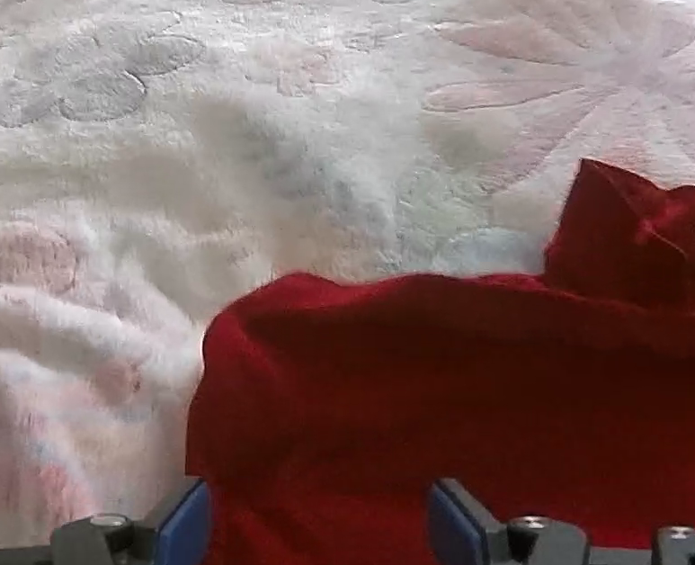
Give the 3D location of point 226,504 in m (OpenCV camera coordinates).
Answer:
(-0.042, 0.076, 0.222)

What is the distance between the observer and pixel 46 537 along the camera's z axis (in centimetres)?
19.6

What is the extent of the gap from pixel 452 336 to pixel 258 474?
0.096 metres

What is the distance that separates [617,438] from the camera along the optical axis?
24.3 centimetres

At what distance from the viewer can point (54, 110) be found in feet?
1.488

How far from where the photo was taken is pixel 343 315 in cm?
27.0

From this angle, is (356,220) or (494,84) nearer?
(356,220)

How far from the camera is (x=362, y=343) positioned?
26.6 centimetres

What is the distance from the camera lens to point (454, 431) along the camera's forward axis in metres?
0.246

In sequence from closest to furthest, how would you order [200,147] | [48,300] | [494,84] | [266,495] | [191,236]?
[266,495] → [48,300] → [191,236] → [200,147] → [494,84]

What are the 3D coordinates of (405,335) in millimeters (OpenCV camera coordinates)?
(23, 21, 269)

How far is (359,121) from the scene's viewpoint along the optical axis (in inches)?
16.77

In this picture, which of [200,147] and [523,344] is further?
[200,147]

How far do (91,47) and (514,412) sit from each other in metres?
0.460

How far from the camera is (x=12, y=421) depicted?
0.763 ft

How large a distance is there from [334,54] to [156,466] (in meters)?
0.361

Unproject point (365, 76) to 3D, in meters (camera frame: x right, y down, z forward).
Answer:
(0.014, -0.149, 0.471)

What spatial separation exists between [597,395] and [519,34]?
14.32 inches

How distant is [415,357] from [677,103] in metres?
0.329

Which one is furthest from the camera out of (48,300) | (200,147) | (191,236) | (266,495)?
(200,147)

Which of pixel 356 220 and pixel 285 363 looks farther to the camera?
pixel 356 220

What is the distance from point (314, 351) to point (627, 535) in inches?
5.46

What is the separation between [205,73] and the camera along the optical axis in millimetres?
471
